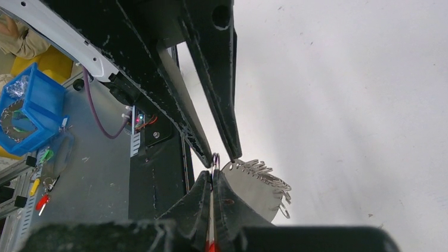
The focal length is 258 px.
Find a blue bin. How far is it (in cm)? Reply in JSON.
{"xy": [24, 107], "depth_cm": 68.5}
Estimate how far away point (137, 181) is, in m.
0.521
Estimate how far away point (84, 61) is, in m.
0.452
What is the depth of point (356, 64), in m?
0.399
